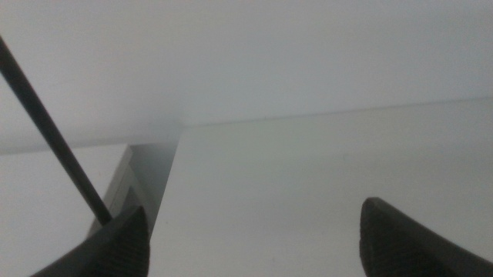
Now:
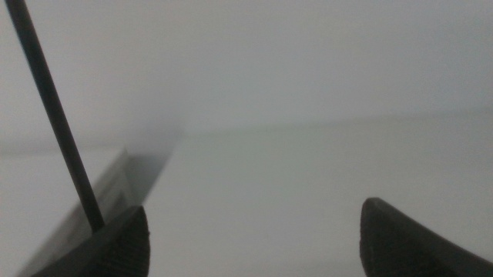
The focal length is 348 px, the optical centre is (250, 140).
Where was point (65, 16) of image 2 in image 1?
[46, 19]
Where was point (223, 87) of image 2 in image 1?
[221, 82]
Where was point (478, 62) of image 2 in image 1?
[481, 50]
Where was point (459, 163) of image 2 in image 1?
[453, 168]
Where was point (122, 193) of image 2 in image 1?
[131, 188]
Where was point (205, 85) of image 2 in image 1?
[202, 81]
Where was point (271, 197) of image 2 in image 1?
[277, 209]
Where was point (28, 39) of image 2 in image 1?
[25, 98]
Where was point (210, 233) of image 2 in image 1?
[224, 254]
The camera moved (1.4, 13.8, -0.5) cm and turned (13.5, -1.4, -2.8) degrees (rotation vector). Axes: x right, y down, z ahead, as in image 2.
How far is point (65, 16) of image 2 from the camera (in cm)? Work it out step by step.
In image 1: (46, 19)
Lens distortion: small
Corrected for the turn = (46, 19) rotated by (-13.5, 1.4, 2.8) degrees = (72, 98)
Shift in y = 98 - 16 = 82 px
Pixels from centre = 98 - 140 = -42 px
Depth = (focal length * move down - pixels from centre * move ahead) / shift = (348 * 13.8 - (-42) * (-0.5)) / 82 = (4802.4 - 21) / 82 = 4781.4 / 82 = 58.3 cm
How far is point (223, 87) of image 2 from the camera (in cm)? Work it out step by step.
In image 1: (221, 82)
Lens distortion: small
Corrected for the turn = (221, 82) rotated by (-13.5, 1.4, 2.8) degrees = (231, 163)
Shift in y = 163 - 87 = 76 px
Pixels from centre = 163 - 140 = 23 px
Depth = (focal length * move down - pixels from centre * move ahead) / shift = (348 * 13.8 - 23 * (-0.5)) / 76 = (4802.4 - (-11.5)) / 76 = 4813.9 / 76 = 63.3 cm
